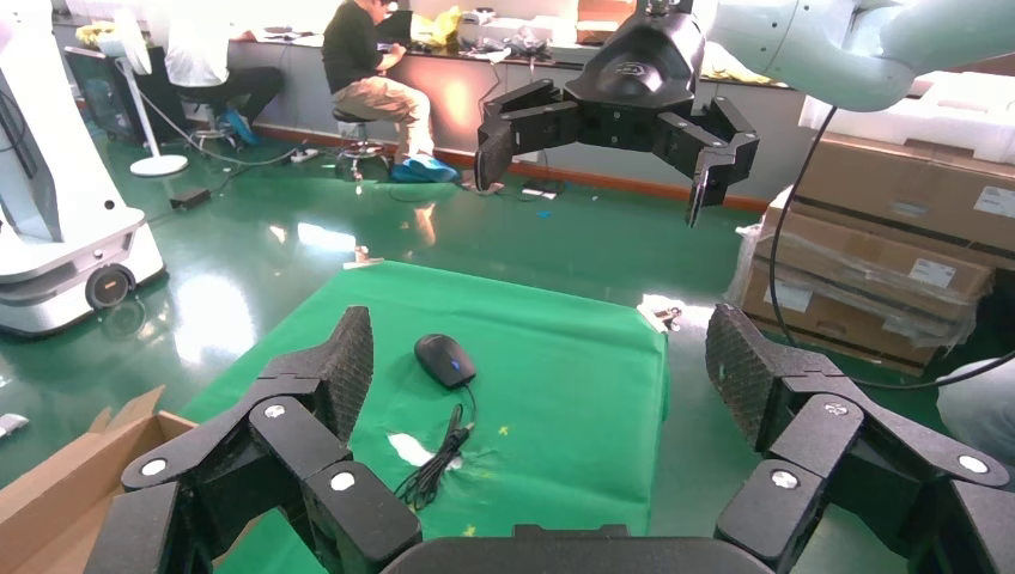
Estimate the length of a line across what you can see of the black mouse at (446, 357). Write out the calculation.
True size ≈ 6.1 cm
Edges: (430, 374), (460, 345)
Size in pixels = √((460 − 430)² + (374 − 345)²) = 42 px
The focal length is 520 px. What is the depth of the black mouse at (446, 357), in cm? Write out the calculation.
Distance = focal length × true size / size in pixels = 520 × 6.1 / 42 = 75.5 cm
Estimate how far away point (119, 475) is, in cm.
58.3
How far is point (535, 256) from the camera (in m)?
2.639
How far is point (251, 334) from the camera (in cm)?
206.3
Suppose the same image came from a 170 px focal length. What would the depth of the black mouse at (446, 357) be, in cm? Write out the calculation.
Distance = focal length × true size / size in pixels = 170 × 6.1 / 42 = 24.7 cm
